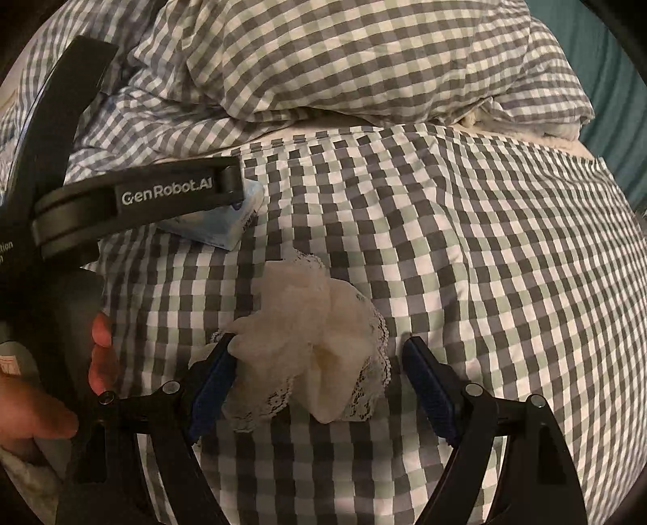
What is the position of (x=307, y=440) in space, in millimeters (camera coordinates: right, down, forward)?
(-8, 77, 94)

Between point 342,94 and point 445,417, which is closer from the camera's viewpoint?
point 445,417

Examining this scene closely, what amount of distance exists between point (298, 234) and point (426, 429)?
123mm

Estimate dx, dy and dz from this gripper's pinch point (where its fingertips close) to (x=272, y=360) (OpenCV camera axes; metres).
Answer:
(-0.022, 0.000, -0.035)

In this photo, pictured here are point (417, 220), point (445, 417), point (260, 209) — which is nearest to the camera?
point (445, 417)

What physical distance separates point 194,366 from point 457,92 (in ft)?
0.820

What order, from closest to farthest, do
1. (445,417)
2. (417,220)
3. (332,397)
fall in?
(445,417) < (332,397) < (417,220)

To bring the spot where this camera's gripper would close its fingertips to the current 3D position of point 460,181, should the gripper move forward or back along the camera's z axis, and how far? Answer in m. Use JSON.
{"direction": "forward", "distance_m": 0.020}

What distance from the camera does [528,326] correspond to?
104 millimetres

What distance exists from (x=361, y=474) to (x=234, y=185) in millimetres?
131

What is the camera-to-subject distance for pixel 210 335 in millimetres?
119

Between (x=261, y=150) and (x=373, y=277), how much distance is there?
138 mm

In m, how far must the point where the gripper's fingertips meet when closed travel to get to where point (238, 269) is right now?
0.063

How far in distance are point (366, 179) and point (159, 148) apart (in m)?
0.214

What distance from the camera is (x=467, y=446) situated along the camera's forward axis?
46mm

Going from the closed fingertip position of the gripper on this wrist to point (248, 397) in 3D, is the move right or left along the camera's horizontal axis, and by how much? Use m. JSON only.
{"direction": "left", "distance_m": 0.035}

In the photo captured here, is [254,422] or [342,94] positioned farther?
[342,94]

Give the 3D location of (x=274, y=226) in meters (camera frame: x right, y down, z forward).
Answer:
(-0.030, -0.027, 0.148)

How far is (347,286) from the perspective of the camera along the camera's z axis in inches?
4.22

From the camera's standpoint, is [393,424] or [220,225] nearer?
[393,424]

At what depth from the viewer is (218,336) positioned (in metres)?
0.117

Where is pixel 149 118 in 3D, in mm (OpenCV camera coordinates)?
(-182, -158, 175)

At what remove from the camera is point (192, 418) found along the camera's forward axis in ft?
0.194

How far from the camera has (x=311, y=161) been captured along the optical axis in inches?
6.70

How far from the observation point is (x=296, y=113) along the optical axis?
185 millimetres

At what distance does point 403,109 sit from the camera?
15.4 cm

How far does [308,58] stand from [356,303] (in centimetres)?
16.1
